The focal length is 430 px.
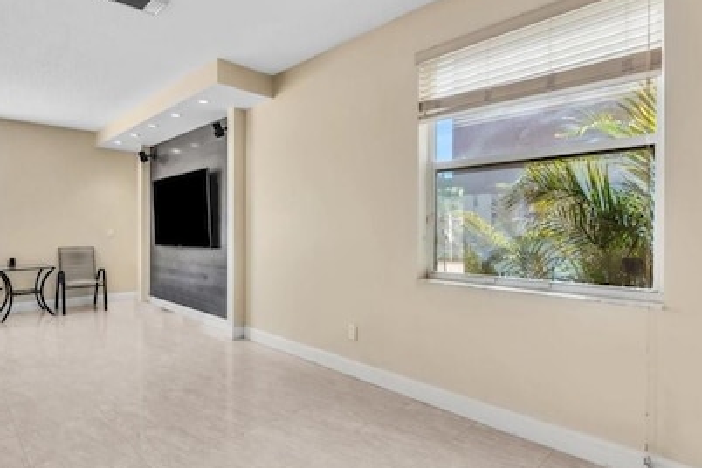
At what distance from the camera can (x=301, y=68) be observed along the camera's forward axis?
3971mm

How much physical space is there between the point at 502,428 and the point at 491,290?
81 centimetres

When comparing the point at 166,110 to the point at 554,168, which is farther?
the point at 166,110

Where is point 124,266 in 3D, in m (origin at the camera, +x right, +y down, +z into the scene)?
(-3.83, 0.55, 6.99)

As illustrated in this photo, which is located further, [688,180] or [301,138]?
[301,138]

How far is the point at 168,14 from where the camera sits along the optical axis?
120 inches

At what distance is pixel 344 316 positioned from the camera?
356 centimetres

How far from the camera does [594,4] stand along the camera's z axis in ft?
7.61

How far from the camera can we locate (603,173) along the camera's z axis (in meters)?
2.38

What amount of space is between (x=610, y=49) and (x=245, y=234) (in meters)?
3.56

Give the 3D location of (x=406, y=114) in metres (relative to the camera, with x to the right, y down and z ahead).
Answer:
(0.38, -0.86, 3.12)

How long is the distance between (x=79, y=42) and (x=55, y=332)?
10.7 ft

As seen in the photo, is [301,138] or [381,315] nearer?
[381,315]

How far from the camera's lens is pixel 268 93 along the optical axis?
4244 millimetres

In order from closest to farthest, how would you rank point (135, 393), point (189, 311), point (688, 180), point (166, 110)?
point (688, 180) → point (135, 393) → point (166, 110) → point (189, 311)

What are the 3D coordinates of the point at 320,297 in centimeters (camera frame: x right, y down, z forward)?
(-29, 57, 378)

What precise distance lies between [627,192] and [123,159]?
23.4 ft

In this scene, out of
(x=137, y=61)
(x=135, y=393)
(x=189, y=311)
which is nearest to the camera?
(x=135, y=393)

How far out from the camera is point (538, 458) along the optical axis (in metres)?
2.29

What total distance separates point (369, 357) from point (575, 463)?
59.6 inches

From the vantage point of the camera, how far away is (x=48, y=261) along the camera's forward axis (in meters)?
6.15

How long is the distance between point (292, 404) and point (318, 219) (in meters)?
1.58

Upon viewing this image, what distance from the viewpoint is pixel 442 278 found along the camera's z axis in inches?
119
